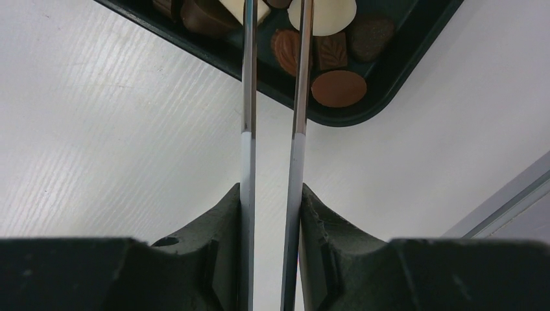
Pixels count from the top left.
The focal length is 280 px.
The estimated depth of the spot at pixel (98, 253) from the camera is 34 mm.
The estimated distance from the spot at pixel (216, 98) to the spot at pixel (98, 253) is 180 mm.
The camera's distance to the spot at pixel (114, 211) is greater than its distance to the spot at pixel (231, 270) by 159 mm.
